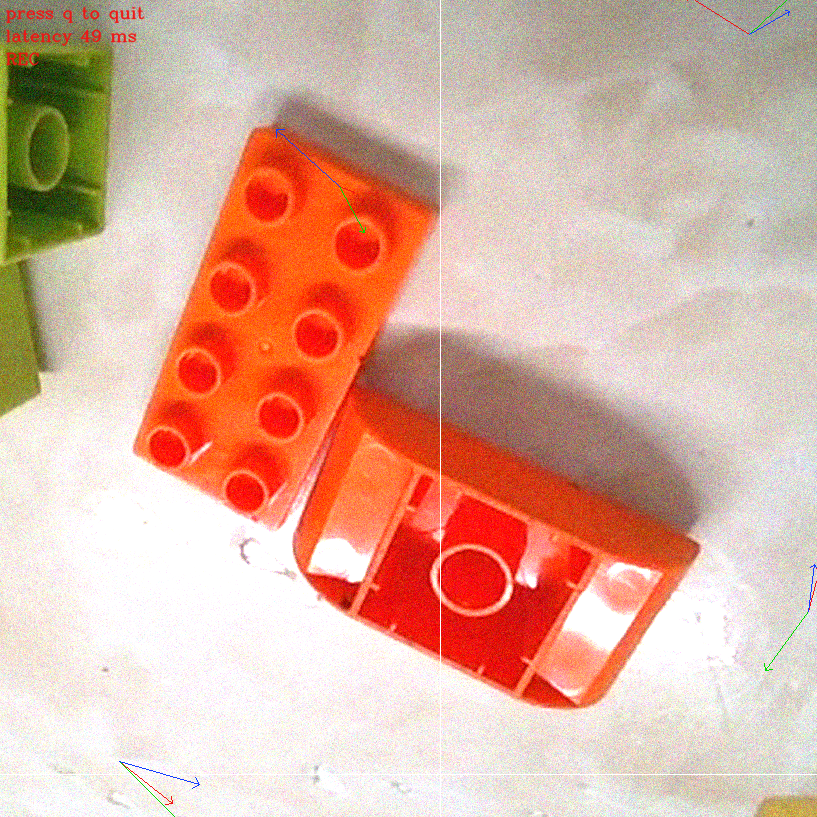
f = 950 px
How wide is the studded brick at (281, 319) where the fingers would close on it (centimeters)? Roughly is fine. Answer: 3 centimeters
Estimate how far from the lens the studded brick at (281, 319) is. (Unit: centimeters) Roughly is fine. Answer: 16 centimeters
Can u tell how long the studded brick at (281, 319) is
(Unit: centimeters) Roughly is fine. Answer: 6 centimeters
